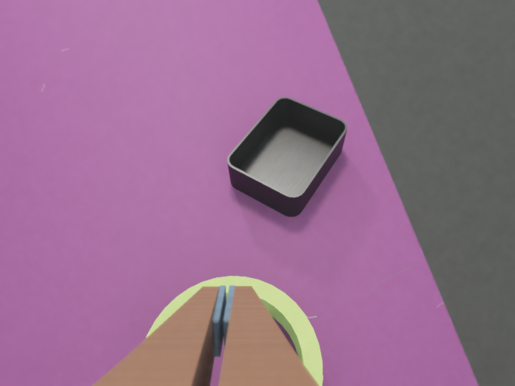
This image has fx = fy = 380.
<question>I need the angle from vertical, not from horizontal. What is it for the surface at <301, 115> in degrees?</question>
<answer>0</answer>
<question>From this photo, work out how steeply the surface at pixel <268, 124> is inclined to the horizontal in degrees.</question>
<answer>90</answer>
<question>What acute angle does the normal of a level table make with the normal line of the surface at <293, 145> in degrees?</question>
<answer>0</answer>
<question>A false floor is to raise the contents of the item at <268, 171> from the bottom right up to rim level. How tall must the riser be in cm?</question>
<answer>2.5</answer>
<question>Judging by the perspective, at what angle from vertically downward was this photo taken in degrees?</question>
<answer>33</answer>
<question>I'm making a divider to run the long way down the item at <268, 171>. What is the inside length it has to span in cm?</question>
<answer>7.6</answer>
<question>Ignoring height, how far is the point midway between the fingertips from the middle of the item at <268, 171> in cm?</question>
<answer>14.4</answer>
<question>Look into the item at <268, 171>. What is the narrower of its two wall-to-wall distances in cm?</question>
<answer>5.7</answer>
